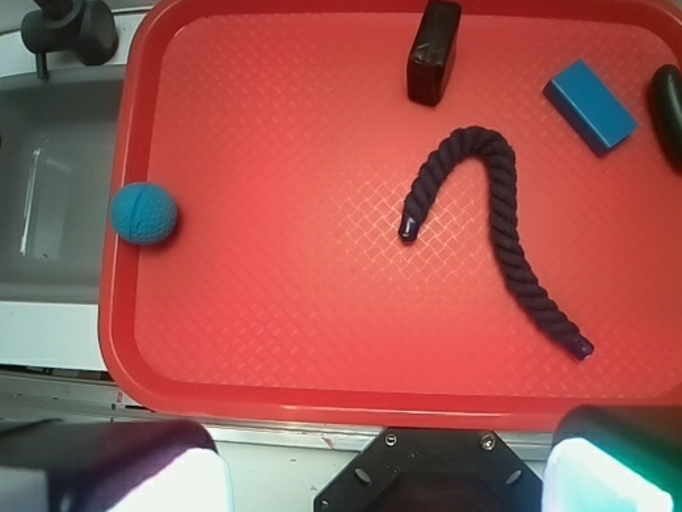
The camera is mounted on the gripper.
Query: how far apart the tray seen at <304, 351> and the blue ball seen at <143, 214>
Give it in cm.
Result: 13.5
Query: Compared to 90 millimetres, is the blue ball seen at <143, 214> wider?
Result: no
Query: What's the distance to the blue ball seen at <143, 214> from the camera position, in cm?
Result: 26.9
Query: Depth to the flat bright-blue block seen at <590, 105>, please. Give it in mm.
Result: 281
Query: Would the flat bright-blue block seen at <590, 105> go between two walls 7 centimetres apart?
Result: yes
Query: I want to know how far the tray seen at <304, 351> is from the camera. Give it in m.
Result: 0.286
